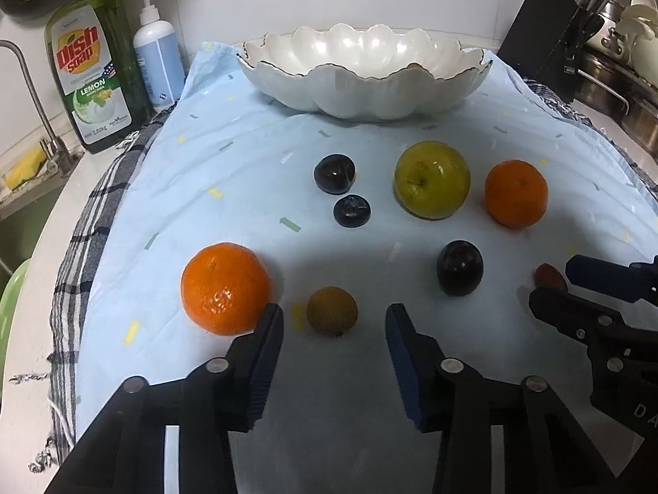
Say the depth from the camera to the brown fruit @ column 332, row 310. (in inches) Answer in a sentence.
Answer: The distance from the camera to the brown fruit @ column 332, row 310 is 5.0 in.
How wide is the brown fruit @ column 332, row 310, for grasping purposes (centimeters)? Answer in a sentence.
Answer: For the brown fruit @ column 332, row 310, the width is 2.4 cm.
